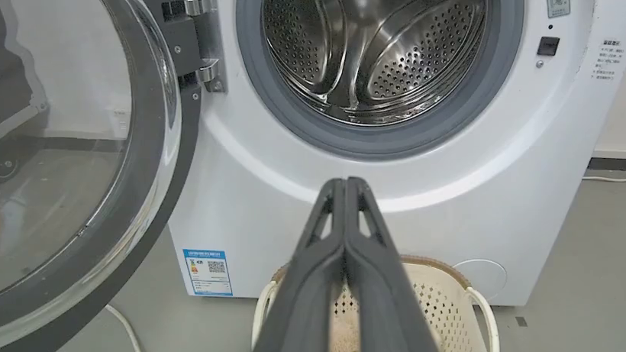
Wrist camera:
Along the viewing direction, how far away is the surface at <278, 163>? Looks like 54.1 cm.
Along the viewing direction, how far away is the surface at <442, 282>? Looks like 56.9 cm.
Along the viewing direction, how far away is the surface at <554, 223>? Looks like 52.6 cm.
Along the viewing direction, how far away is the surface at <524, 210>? Looks like 51.8 cm.
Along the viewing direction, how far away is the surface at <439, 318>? Looks like 59.3 cm.
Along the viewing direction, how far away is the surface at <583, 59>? Looks like 39.8 cm.
